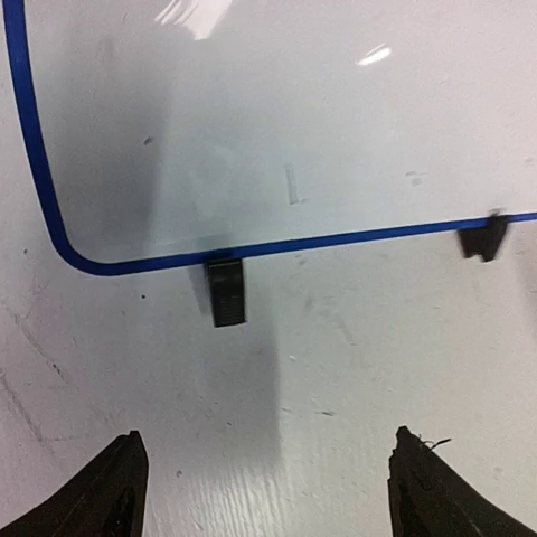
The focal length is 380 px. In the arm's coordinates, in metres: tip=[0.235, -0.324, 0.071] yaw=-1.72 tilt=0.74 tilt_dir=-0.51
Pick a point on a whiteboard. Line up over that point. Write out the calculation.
Whiteboard: at (239, 128)
Spot straight below the gripper: (222, 414)
Offset right in the picture ~ -0.009 m (measured in the arm's xy plane; from this camera angle, the point appears right of the landing spot)
Offset up in the picture ~ 0.097 m
Picture right, in the arm's axes = (cos(yaw), sin(yaw)) = (cos(-1.72), sin(-1.72)) = (-0.149, -0.989)
Picture up, in the arm's axes = (-sin(yaw), cos(yaw)) = (0.989, -0.149)
Move = offset right * picture right + offset up * picture up = -0.009 * (-0.149, -0.989) + 0.097 * (0.989, -0.149) = (0.097, -0.006) m
Target = tip + move = (0.235, -0.324) + (0.097, -0.006) = (0.332, -0.330) m
Distance to move = sqrt(0.097**2 + (-0.006)**2) = 0.097 m
Lined up before moving (within 0.02 m)? 0.097 >= 0.02, so no
